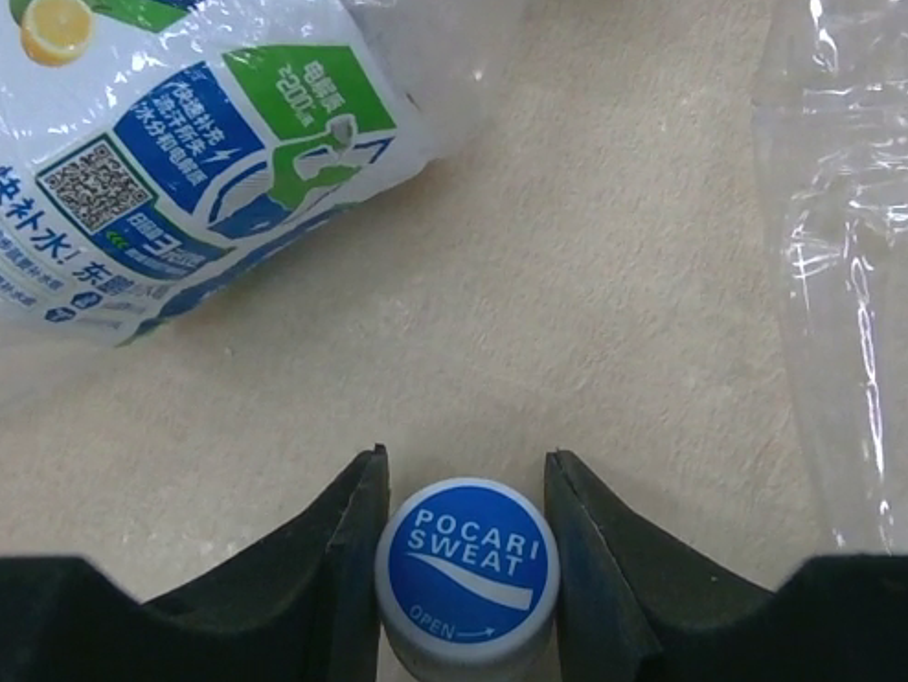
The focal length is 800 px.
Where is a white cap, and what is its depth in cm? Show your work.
Position in the image: (469, 554)
Opposite edges: (377, 587), (557, 587)
Span in pixels = 557 − 377 = 180 px
Physical span ≈ 2.4 cm
Depth = focal length × physical span ÷ span in pixels = 800 × 2.4 ÷ 180 = 10.7 cm
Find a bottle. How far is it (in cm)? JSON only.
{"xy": [182, 48], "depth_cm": 10.7}
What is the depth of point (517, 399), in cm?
15.7
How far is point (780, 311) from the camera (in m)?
0.150
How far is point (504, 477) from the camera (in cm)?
15.5
